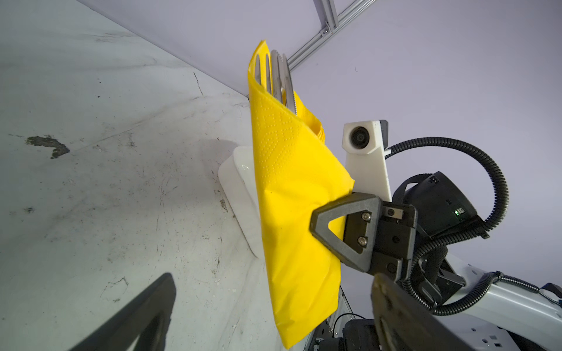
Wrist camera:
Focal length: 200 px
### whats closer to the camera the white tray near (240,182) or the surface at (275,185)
surface at (275,185)

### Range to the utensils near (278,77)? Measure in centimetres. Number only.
12

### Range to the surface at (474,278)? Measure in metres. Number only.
0.25

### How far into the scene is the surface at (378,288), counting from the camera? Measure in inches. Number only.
4

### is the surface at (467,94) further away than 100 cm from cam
no

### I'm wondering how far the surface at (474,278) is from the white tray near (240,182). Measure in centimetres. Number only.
37

